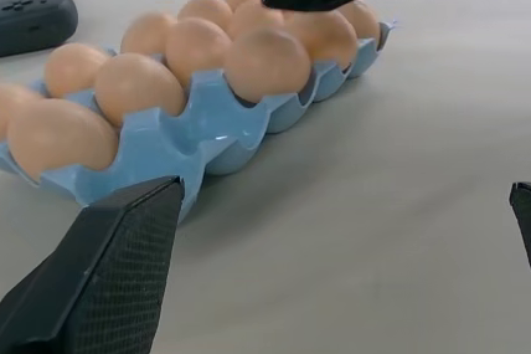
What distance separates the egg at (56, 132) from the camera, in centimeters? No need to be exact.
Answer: 22 centimeters.
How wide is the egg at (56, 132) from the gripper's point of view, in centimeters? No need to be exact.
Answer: It's about 3 centimeters across.
